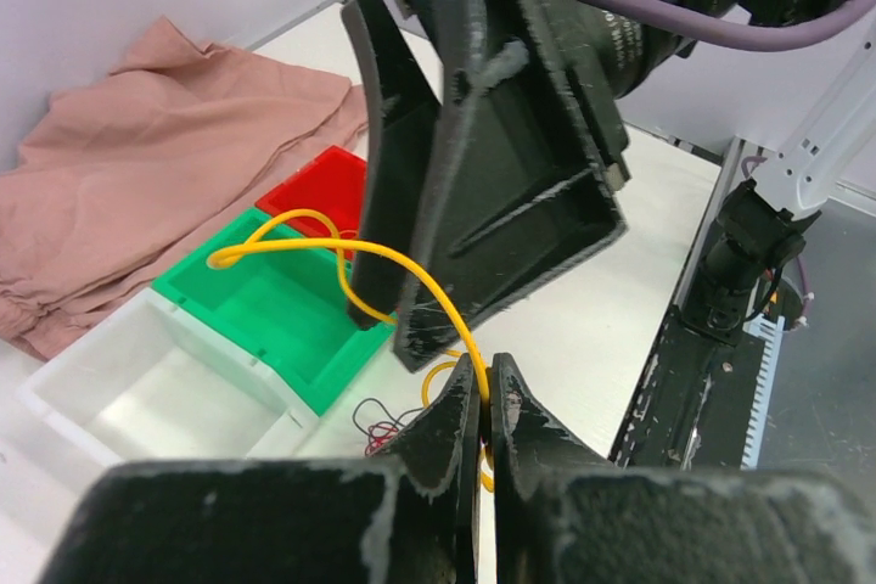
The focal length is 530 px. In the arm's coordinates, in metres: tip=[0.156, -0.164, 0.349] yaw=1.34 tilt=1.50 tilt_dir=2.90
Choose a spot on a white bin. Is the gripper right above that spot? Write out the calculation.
White bin: pixel (153, 392)
Going straight down, the gripper lands at: (440, 559)
Error right in the picture: about -0.266 m
Error up in the picture: about 0.131 m
Picture right, in the arm's axes = (cos(yaw), sin(yaw)) = (cos(1.34), sin(1.34)) = (0.229, 0.973)
Picture up, in the arm's axes = (-sin(yaw), cos(yaw)) = (-0.973, 0.229)
Move = error right * picture right + error up * picture up = -0.266 * (0.229, 0.973) + 0.131 * (-0.973, 0.229) = (-0.188, -0.229) m
Goal = tip + move = (0.156, -0.164) + (-0.188, -0.229) = (-0.032, -0.393) m
Distance to move = sqrt((-0.188)^2 + (-0.229)^2) = 0.296 m
Lined up (within 0.02 m)? 0.296 >= 0.02, so no
